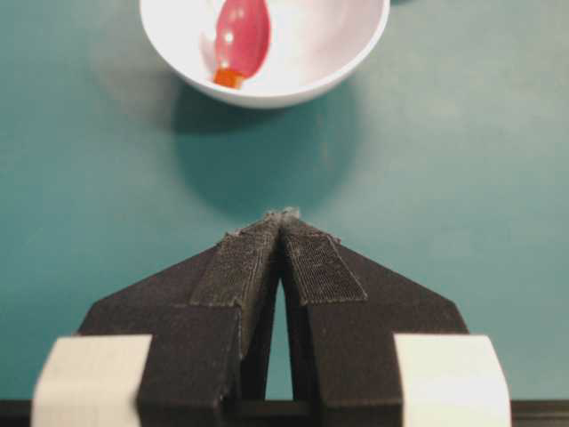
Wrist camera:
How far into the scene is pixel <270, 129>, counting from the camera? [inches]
Roughly 16.1 in from the viewpoint.
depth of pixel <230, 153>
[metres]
The depth is 0.399 m.
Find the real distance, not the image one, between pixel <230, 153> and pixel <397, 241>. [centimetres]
~13.0 cm
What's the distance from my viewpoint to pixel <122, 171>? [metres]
I'd say 0.393 m.
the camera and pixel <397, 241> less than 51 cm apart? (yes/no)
yes
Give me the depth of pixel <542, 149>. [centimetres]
39.8 cm from the camera.
